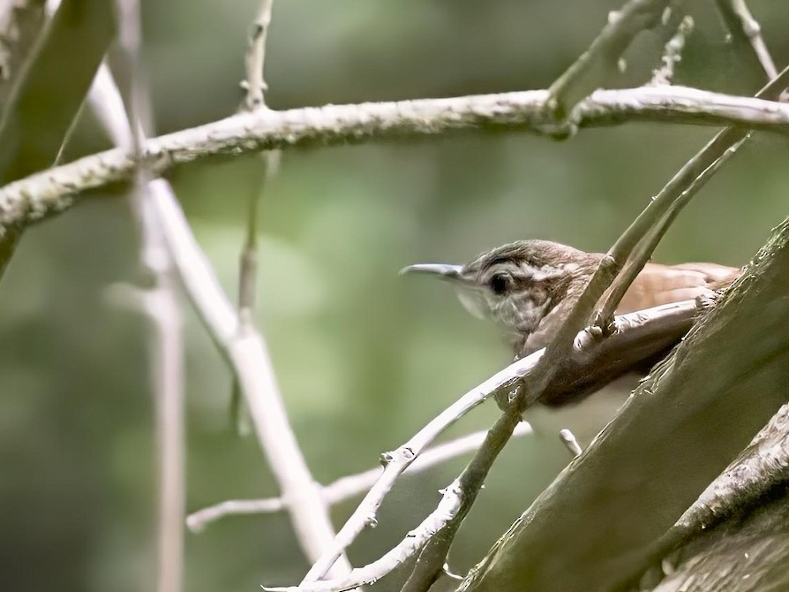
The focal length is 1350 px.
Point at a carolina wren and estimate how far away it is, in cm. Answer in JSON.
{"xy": [550, 300], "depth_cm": 36.2}
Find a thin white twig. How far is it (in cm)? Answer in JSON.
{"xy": [433, 431], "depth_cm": 31.1}
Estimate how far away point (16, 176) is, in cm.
39.5
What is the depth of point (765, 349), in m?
0.283
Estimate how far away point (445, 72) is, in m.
0.393
